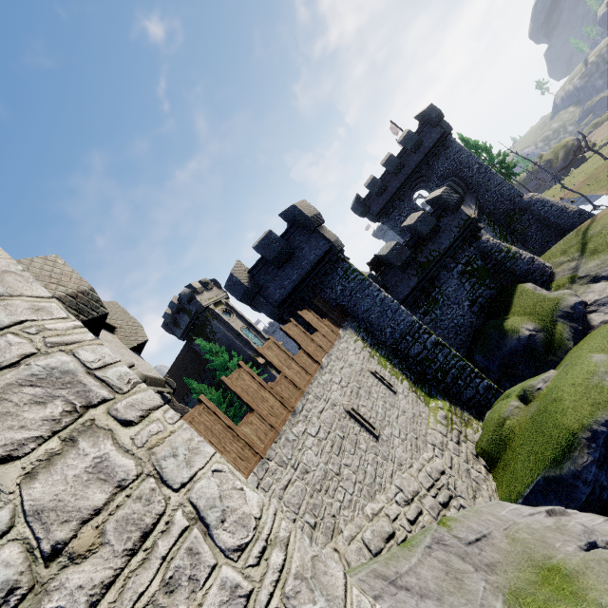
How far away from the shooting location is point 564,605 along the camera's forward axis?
4.18m

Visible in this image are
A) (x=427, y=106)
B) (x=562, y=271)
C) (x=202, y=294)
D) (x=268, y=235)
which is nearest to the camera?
(x=268, y=235)

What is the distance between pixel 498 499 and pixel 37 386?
47.8 feet

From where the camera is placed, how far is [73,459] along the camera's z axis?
1950 millimetres

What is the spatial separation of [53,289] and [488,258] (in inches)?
997

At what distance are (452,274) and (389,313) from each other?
8806mm

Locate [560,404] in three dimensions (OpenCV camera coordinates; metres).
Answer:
(9.36, 3.65, 11.08)

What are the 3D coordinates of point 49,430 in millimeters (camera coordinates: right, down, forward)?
(-1660, 828, 1985)

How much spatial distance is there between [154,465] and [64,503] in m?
0.53

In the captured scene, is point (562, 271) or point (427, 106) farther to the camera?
point (427, 106)

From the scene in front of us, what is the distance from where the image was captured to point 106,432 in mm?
2170

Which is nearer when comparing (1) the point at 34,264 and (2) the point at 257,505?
(2) the point at 257,505

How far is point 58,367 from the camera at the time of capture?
229 centimetres

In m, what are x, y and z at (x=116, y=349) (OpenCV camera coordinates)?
(-4.71, 1.13, 7.64)

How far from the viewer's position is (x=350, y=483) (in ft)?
28.1

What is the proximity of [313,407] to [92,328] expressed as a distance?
6.56 metres

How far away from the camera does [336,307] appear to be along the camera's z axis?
55.6ft

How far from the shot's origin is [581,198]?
26.0 metres

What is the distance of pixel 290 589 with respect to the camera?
7.00 ft

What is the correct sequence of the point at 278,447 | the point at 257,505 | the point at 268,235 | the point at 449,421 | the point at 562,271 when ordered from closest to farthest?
the point at 257,505 → the point at 278,447 → the point at 449,421 → the point at 268,235 → the point at 562,271

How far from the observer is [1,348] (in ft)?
7.10

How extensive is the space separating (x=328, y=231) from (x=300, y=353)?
28.6ft

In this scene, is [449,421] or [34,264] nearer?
[34,264]
